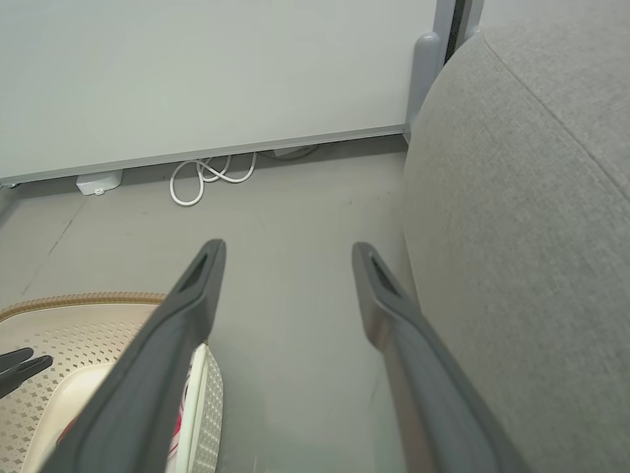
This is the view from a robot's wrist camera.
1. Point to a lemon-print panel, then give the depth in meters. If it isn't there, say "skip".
skip
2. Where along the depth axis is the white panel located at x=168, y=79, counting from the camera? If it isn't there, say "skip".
Roughly 0.536 m.
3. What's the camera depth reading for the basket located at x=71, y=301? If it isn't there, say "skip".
0.336 m or so.
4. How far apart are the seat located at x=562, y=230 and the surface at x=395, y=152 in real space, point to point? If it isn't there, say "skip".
0.599 m
